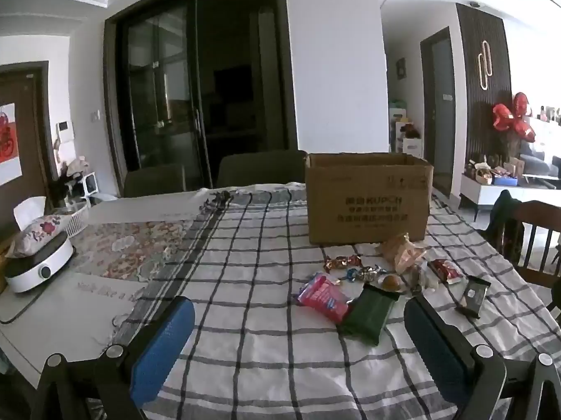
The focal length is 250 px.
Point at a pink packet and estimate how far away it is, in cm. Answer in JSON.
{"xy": [323, 302], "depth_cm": 30.8}
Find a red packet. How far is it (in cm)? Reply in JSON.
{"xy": [447, 269], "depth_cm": 34.8}
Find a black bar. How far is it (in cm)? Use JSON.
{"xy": [474, 296], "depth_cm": 29.4}
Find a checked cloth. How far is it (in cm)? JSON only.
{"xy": [286, 399], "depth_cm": 20.8}
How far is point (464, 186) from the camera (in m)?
2.210
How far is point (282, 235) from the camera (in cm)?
53.9
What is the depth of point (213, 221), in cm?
63.9
